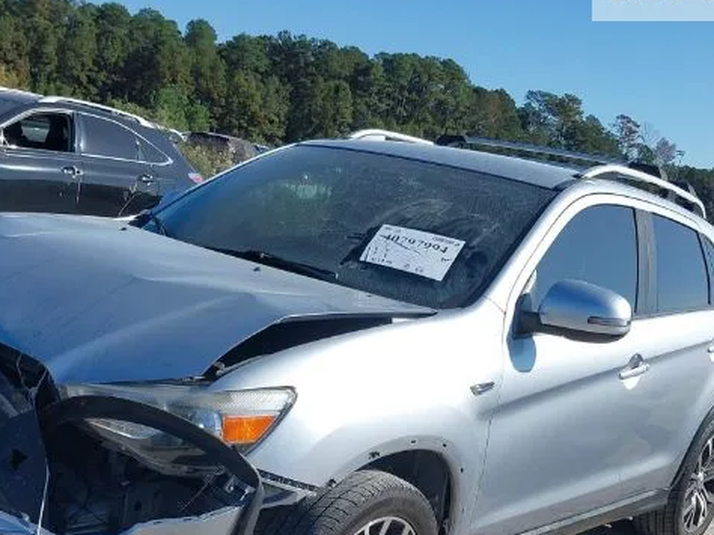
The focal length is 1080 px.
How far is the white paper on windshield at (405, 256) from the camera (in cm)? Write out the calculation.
Opposite edges: (368, 242), (454, 262)
Actual size ≈ 33.5 cm
Size in pixels = √((454 - 368)² + (262 - 242)²) = 88 px
Depth = focal length × actual size / size in pixels = 1080 × 33.5 / 88 = 411.1 cm
